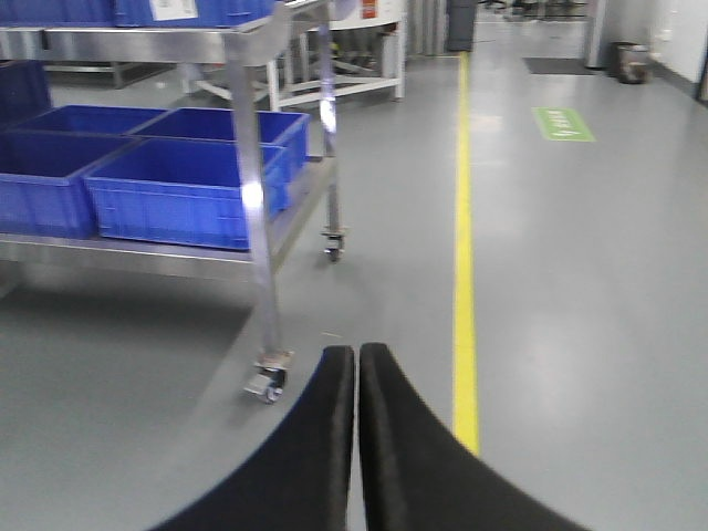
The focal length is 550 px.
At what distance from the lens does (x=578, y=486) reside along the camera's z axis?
1.175 meters

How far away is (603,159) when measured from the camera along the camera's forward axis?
2977 mm

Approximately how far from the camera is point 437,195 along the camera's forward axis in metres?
2.576

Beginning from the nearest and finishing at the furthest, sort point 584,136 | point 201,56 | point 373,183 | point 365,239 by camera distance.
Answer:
point 201,56, point 365,239, point 373,183, point 584,136

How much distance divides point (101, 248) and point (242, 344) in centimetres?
49.7

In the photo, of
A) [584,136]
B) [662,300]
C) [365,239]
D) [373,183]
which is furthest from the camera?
[584,136]

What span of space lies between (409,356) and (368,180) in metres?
1.353

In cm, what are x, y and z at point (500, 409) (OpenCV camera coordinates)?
(36.4, 40.8, 137.4)

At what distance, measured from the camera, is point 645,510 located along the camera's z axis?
1123 mm

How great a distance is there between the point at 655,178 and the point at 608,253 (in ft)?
3.002

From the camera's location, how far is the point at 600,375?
4.858 feet

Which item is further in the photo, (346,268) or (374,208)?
(374,208)

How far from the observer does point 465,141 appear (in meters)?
3.275

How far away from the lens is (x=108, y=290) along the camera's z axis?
1.872 metres

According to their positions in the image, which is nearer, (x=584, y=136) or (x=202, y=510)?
(x=202, y=510)

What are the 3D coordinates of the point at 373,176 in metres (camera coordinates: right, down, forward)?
(0.097, -0.360, 2.806)

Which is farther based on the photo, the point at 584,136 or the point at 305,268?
the point at 584,136

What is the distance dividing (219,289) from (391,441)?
1.862 metres

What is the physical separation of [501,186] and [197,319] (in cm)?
161.2

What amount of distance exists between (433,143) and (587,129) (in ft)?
3.345

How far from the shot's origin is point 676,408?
1.370m

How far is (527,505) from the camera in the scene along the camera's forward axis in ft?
0.206

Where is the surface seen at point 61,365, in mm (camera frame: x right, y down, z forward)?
(-816, 332, 1539)
